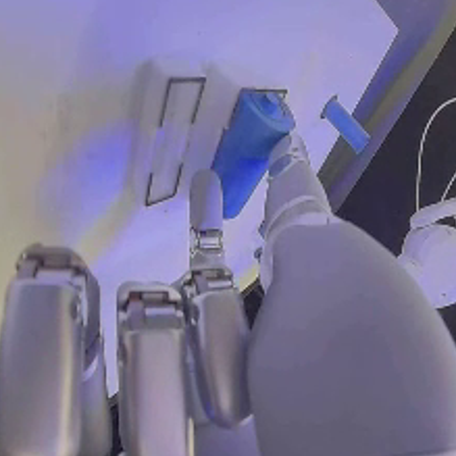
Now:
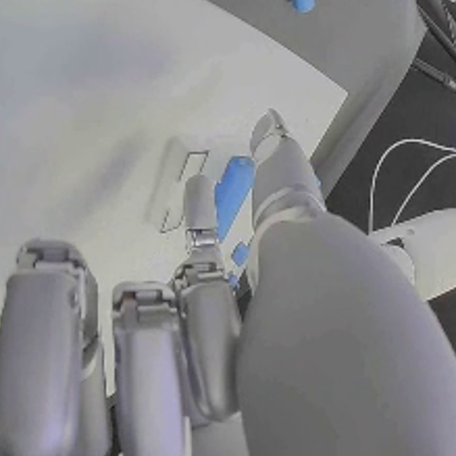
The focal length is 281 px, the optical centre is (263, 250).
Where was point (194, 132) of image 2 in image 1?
[184, 53]
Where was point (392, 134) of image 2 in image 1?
[442, 93]
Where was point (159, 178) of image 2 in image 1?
[135, 124]
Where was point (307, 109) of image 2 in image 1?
[350, 46]
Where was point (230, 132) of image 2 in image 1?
[242, 58]
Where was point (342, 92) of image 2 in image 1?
[392, 27]
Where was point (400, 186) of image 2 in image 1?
[452, 153]
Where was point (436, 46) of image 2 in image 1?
out of view
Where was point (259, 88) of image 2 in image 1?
out of view
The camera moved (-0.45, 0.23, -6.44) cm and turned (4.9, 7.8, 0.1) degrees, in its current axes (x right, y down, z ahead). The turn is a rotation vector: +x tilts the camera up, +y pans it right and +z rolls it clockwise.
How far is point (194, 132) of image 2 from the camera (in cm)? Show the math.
Match in image 1: (184, 53)
Lens distortion: too large to triangulate
Depth ~ 16.9 cm
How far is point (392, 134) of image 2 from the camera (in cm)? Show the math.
Match in image 1: (442, 93)
Lens distortion: too large to triangulate
Depth ~ 68.2 cm
